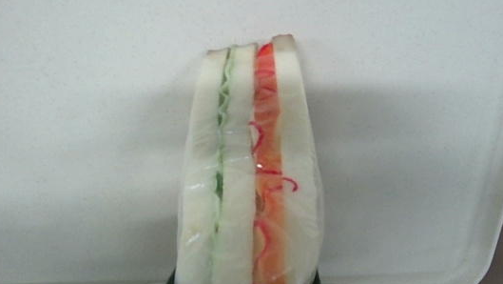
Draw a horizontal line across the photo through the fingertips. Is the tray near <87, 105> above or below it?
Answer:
above
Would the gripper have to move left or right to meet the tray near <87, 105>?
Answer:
left
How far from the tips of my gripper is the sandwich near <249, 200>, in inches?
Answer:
2
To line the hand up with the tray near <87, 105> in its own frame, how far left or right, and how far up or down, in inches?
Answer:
left 3, up 3
